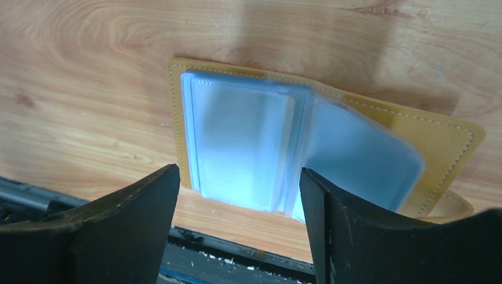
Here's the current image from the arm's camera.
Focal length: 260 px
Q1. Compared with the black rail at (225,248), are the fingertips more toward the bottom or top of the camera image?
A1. Top.

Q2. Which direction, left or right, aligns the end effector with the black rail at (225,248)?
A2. Left.

